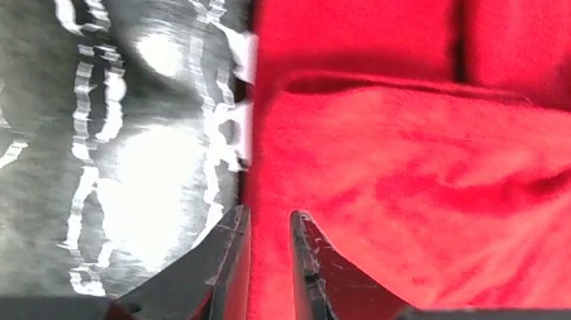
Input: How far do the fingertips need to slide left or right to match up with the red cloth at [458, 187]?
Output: Roughly 90 mm to the right for the red cloth.
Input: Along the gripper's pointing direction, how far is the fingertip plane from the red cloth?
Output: Approximately 63 mm.
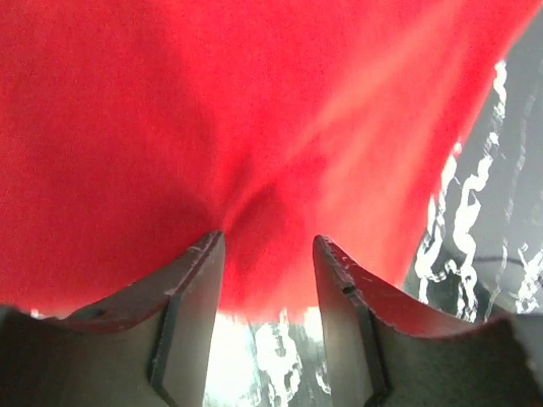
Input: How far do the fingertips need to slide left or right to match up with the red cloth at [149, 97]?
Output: Roughly 38 mm to the left for the red cloth.
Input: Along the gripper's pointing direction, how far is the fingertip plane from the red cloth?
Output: Approximately 24 mm.
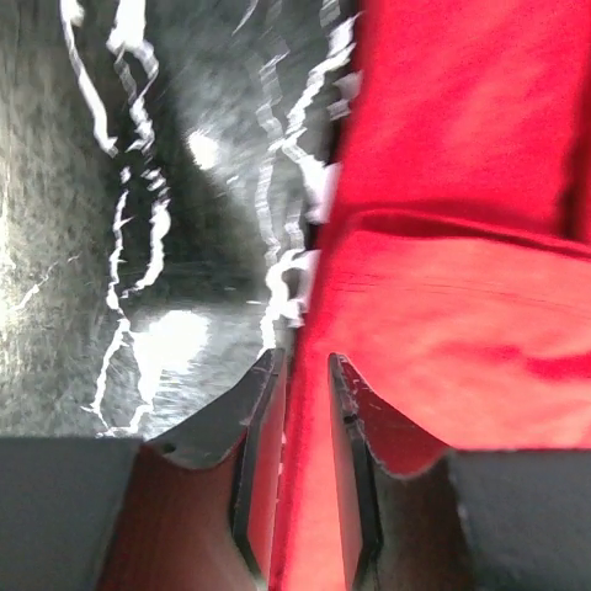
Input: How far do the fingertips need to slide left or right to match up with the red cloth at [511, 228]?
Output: Roughly 73 mm to the right for the red cloth.
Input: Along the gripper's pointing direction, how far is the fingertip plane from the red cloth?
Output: Approximately 49 mm.
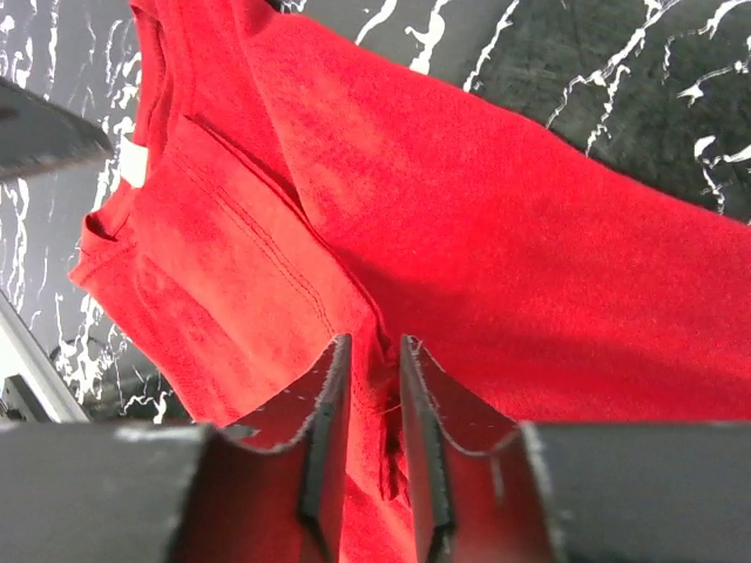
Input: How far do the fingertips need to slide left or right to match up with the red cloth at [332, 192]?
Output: Roughly 17 mm to the left for the red cloth.
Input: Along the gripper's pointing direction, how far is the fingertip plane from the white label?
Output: Approximately 161 mm.
